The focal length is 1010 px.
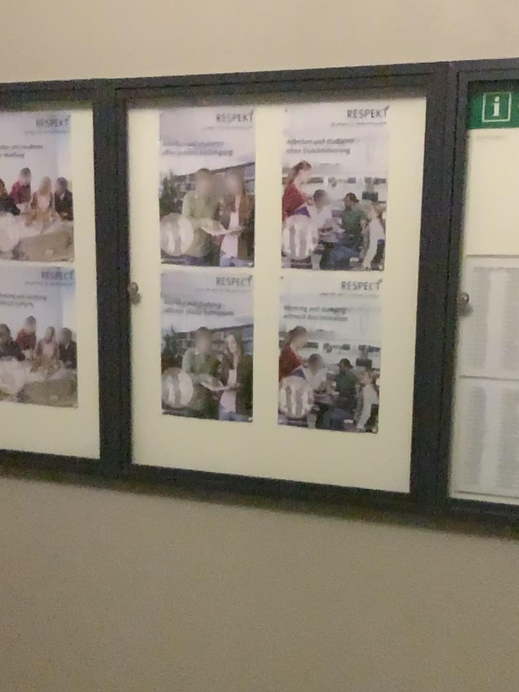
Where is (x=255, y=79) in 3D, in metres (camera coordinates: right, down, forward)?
(-0.01, -0.70, 2.75)

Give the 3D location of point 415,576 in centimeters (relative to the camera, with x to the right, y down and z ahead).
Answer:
(42, 62, 267)

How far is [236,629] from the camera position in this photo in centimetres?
293

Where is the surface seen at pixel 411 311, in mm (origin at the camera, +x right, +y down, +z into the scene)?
(394, -89, 2627)

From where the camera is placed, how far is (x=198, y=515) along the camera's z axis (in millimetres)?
2944

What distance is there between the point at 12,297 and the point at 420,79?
1.41m

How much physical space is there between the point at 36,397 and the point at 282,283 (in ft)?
2.97

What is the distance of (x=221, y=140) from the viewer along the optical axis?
2828 mm

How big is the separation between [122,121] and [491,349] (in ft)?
3.99

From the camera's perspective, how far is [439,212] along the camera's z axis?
8.36 feet

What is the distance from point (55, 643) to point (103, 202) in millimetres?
1389

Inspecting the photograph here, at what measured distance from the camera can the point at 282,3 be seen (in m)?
2.72

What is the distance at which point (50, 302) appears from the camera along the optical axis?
123 inches

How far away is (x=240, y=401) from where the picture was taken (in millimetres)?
2863

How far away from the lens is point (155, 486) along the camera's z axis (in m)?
2.98

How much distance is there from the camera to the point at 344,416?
2.73m
